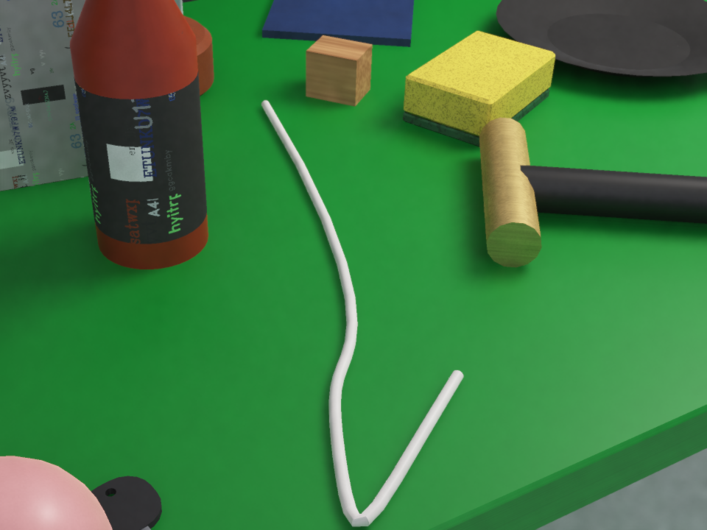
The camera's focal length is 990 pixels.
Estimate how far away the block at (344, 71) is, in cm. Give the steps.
True size: about 4.1 cm
Edge pixels: (307, 64), (370, 76)
Apparent size = sqrt((370 - 307)^2 + (76 - 64)^2) = 64 px
Depth = focal length * true size / apparent size = 990 * 4.1 / 64 = 63.4 cm
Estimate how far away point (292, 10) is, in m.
0.74
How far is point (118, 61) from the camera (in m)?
0.42
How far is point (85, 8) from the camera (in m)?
0.42
